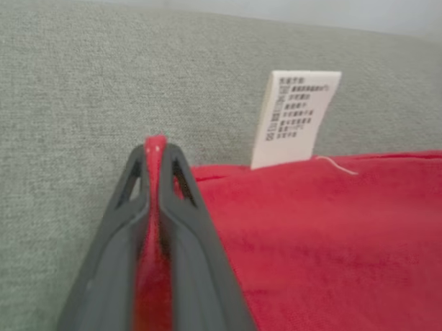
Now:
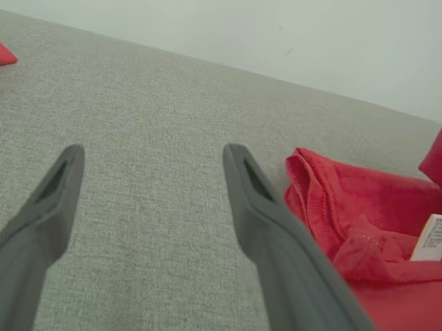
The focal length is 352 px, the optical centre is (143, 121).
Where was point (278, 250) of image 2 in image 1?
on the gripper
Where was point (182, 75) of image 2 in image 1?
[156, 100]
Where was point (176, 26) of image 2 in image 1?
out of view
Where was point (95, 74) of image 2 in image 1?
out of view
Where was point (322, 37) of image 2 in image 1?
out of view
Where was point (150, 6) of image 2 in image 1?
out of view
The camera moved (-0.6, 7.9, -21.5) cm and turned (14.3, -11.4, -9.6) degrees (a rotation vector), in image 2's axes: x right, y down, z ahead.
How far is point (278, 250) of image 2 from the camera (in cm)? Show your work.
Same point in image 1: it moves with the camera, so can't triangulate
Depth ≈ 6.7 cm
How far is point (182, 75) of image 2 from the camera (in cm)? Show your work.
Same point in image 1: (156, 100)
Lens distortion: small
With the camera's turn undone = (156, 100) rotated by (-14.3, 11.4, 9.6) degrees = (224, 198)
Parallax in y = 198 - 75 = 123 px
Pixels from centre = 198 - 121 = 77 px
Depth = (focal length · move down - pixels from centre · move ahead) / parallax = (352 · 7.9 - 77 · (-21.5)) / 123 = (2780.8 - (-1655.5)) / 123 = 4436.3 / 123 = 36.1 cm
